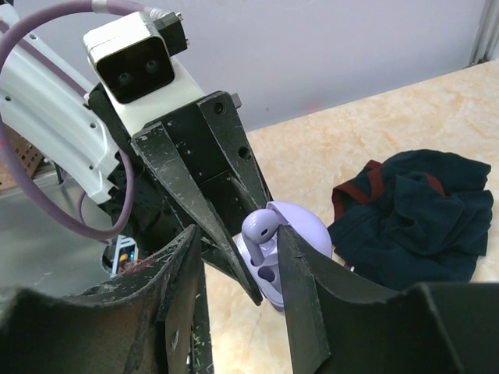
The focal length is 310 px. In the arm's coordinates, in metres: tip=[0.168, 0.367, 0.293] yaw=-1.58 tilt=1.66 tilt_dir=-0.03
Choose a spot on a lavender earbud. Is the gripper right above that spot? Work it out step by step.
Lavender earbud: at (260, 225)
Going straight down, the gripper lands at: (241, 230)
Offset right in the picture ≈ 0.010 m
Offset up in the picture ≈ -0.004 m
Picture right, in the arm's axes = (cos(yaw), sin(yaw)) = (cos(-1.58), sin(-1.58)) = (-0.009, -1.000)
Picture up, in the arm's axes = (-sin(yaw), cos(yaw)) = (1.000, -0.009)
Move = offset right · picture right + offset up · picture up = 0.010 · (-0.009, -1.000) + (-0.004) · (1.000, -0.009) = (-0.004, -0.010) m
Goal = tip + move = (0.168, 0.367) + (-0.004, -0.010) = (0.164, 0.357) m
Length of the move = √((-0.004)² + (-0.010)²) = 0.011 m
Lined up (within 0.02 m)? 0.011 < 0.02, so yes
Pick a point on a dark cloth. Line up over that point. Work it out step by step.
Dark cloth: at (413, 217)
Going straight down, the gripper lands at: (241, 230)
Offset right in the picture ≈ 0.174 m
Offset up in the picture ≈ 0.151 m
Picture right, in the arm's axes = (cos(yaw), sin(yaw)) = (cos(-1.58), sin(-1.58)) = (-0.009, -1.000)
Picture up, in the arm's axes = (-sin(yaw), cos(yaw)) = (1.000, -0.009)
Move = offset right · picture right + offset up · picture up = 0.174 · (-0.009, -1.000) + 0.151 · (1.000, -0.009) = (0.149, -0.175) m
Goal = tip + move = (0.168, 0.367) + (0.149, -0.175) = (0.317, 0.192) m
Length of the move = √(0.149² + (-0.175)²) = 0.230 m
Lined up to begin with (within 0.02 m)? 0.230 ≥ 0.02, so no
